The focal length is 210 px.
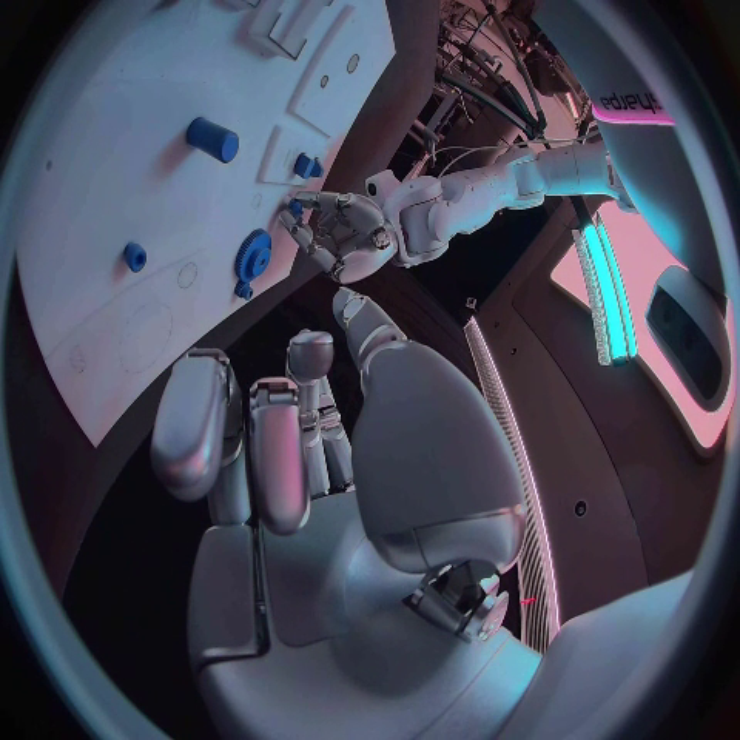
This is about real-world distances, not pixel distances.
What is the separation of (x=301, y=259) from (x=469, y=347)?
281.4 cm

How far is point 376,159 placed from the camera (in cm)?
47.4

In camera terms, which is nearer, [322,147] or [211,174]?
[211,174]

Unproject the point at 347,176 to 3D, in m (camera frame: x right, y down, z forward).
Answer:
(-0.036, -0.345, 0.390)

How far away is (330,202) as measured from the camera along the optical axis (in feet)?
0.765

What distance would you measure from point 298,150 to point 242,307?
8.50 inches

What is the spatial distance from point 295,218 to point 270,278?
0.414ft

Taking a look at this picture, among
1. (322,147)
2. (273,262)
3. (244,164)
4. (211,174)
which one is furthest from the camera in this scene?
(273,262)

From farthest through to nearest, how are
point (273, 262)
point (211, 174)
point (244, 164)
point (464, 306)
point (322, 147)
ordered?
1. point (464, 306)
2. point (273, 262)
3. point (322, 147)
4. point (244, 164)
5. point (211, 174)

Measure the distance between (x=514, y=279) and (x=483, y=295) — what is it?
1.719 ft

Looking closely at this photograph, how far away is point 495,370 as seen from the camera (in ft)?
7.064

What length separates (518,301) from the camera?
225.8cm

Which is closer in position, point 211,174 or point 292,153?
point 211,174

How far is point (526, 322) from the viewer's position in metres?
2.035

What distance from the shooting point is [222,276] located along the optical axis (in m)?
0.211

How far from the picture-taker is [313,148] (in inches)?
8.33

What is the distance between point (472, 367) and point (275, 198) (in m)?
2.738

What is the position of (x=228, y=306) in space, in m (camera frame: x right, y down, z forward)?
(-0.194, -0.072, 0.257)

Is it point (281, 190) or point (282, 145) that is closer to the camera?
point (282, 145)

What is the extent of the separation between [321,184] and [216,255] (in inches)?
8.61

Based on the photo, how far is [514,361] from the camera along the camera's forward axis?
1997 mm

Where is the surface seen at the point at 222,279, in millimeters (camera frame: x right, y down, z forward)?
(-176, -89, 215)

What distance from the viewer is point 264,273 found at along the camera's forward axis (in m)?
0.313
